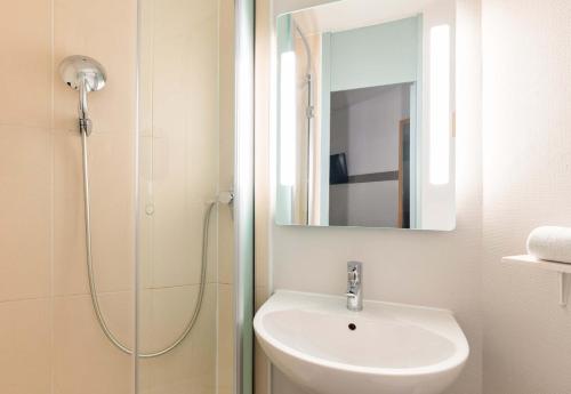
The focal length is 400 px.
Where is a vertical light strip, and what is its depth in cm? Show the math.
Pixel: (440, 105)
Edge pixels: (440, 25), (440, 184)
Size in the image = 184 - 25 = 159 px
Physical size: about 42.0 cm
Distance from the camera = focal length * physical size / size in the image = 400 * 42.0 / 159 = 105.7 cm
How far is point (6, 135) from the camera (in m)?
1.099
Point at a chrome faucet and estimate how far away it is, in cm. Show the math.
Pixel: (354, 286)
Edge pixels: (354, 262), (355, 311)
Size in the image = sqrt((355 - 354)^2 + (311 - 262)^2) = 49 px
Physical size: about 13.1 cm
Distance from the camera = focal length * physical size / size in the image = 400 * 13.1 / 49 = 106.9 cm
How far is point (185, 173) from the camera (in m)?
1.060
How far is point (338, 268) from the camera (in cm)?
115.3
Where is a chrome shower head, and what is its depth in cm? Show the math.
Pixel: (82, 82)
Edge pixels: (79, 55), (88, 134)
Size in the image = sqrt((88 - 79)^2 + (134 - 55)^2) = 80 px
Physical size: about 22.4 cm
Distance from the camera = focal length * physical size / size in the image = 400 * 22.4 / 80 = 112.0 cm
